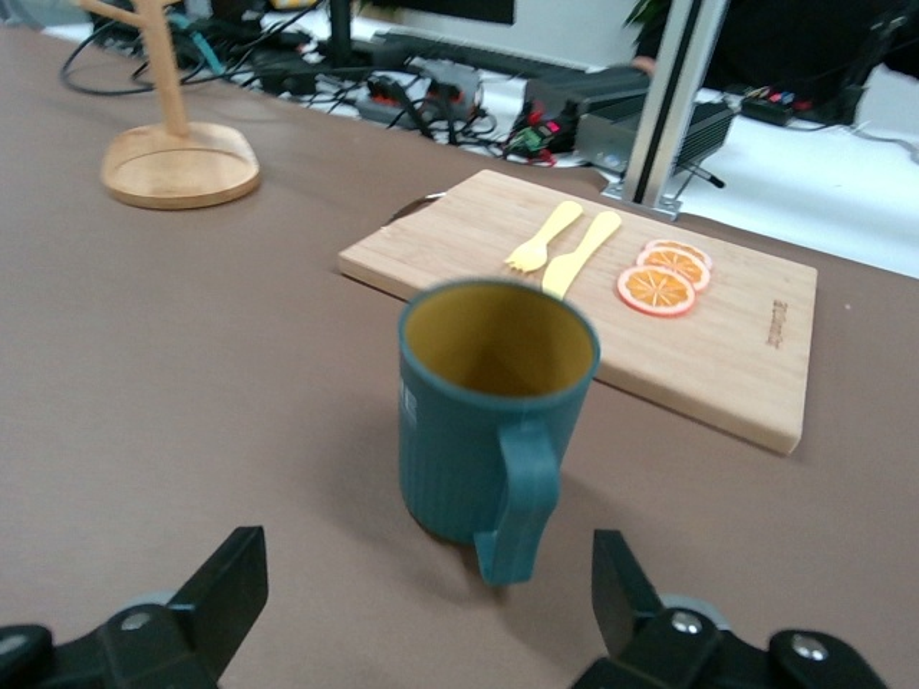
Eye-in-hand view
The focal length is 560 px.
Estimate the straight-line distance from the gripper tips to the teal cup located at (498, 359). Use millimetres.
123 mm

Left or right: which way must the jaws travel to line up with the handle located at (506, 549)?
Right

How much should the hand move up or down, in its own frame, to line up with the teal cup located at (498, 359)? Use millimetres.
Up 49 mm

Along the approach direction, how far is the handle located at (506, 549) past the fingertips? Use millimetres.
40 mm

